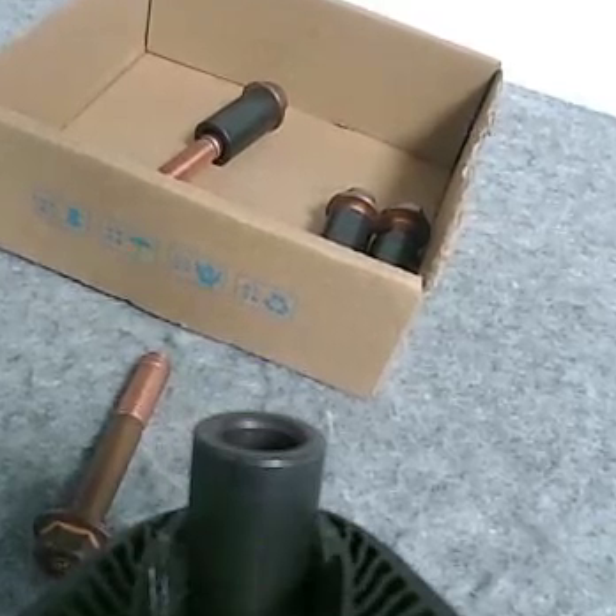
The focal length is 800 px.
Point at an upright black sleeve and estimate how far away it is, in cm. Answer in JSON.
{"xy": [250, 521], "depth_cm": 11.0}
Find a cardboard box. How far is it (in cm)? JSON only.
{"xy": [183, 254], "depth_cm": 23.6}
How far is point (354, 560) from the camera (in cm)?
11.7
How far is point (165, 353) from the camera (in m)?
0.251
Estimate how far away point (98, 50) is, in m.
0.312
